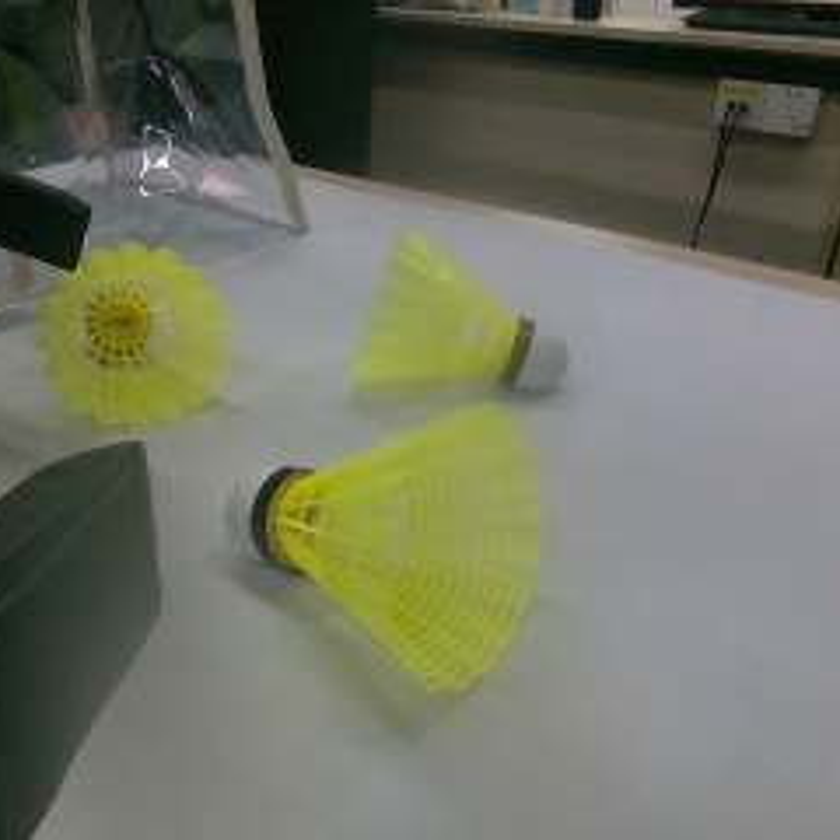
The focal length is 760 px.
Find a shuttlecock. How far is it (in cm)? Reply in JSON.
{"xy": [439, 530], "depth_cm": 19.8}
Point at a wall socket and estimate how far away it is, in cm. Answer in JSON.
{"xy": [778, 103], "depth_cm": 134.2}
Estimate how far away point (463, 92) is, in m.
1.66
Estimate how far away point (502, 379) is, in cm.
30.4
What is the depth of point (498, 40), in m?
1.56
